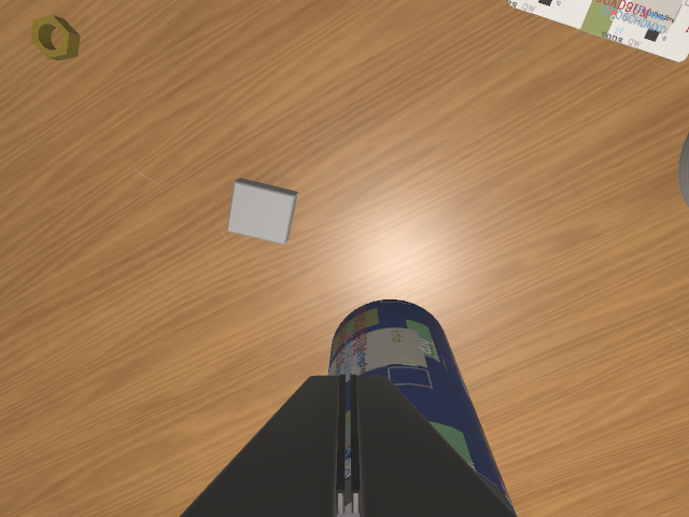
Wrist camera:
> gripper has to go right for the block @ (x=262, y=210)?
No
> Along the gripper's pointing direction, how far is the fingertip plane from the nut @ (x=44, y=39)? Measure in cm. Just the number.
13.1
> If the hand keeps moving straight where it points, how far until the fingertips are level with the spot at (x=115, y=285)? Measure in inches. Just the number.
5.5
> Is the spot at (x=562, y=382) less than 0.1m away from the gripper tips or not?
No
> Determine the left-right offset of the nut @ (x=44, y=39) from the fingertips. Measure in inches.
5.5 left
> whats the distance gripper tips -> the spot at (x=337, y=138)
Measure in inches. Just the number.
5.6
